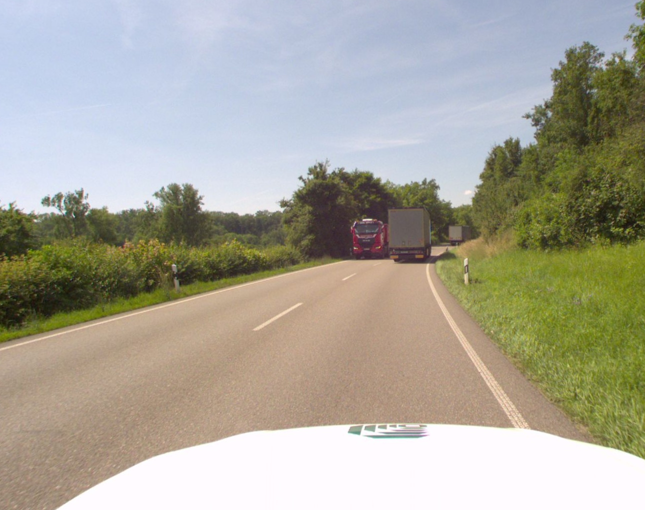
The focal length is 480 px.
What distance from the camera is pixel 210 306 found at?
12809mm

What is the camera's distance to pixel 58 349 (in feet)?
26.1

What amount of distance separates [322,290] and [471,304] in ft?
20.4

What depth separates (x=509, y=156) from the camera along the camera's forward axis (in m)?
60.9

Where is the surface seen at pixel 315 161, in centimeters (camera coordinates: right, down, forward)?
(-39, -890, 4684)

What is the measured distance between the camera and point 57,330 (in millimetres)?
9973

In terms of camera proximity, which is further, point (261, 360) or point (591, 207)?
point (591, 207)

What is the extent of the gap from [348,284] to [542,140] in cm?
2802

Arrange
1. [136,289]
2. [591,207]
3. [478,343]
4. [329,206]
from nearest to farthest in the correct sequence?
[478,343] < [136,289] < [591,207] < [329,206]

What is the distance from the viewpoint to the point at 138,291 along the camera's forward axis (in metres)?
17.0

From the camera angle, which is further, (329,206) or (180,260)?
(329,206)

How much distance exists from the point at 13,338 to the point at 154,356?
3.71 m

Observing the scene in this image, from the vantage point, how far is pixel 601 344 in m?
5.76

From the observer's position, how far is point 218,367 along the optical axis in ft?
20.6

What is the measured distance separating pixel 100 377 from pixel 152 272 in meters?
12.8

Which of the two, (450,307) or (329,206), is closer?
(450,307)

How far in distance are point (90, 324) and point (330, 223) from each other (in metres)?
36.7

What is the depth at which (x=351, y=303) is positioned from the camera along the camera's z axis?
12453 millimetres

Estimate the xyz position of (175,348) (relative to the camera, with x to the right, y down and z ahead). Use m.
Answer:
(-2.13, 1.37, 7.60)

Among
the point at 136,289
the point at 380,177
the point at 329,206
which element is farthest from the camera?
the point at 380,177

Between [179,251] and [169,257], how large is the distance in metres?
0.59

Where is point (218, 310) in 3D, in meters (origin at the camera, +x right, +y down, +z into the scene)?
(-2.41, 1.28, 12.02)

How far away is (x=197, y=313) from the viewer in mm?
11415
